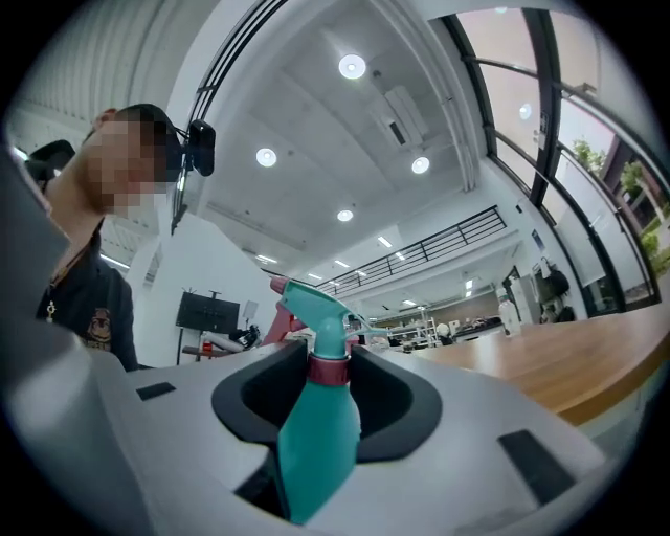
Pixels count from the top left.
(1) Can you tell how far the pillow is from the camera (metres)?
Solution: Can't see any pillow.
